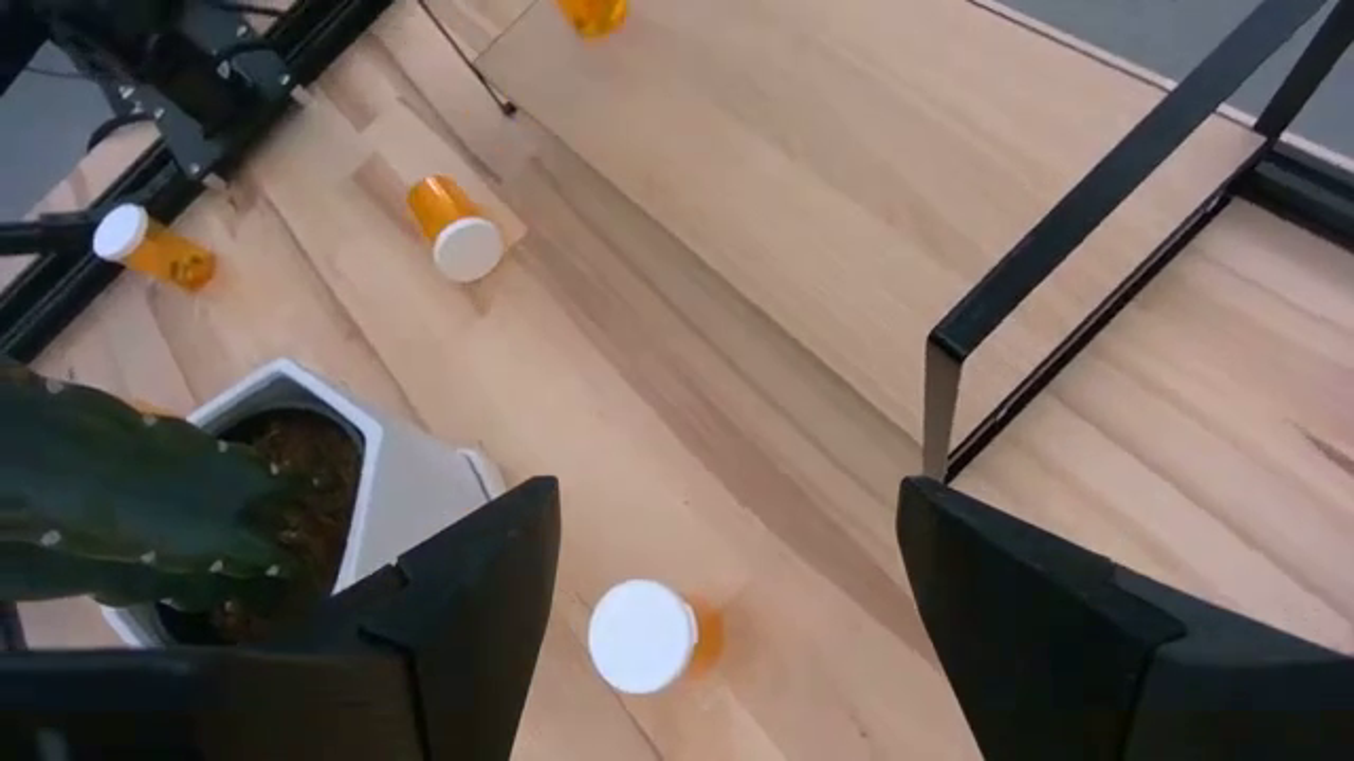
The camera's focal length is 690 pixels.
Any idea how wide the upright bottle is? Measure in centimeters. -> To fit around the upright bottle, the fingers should spread 4.3cm.
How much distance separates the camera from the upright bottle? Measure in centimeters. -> The upright bottle has a depth from the camera of 28.3cm.
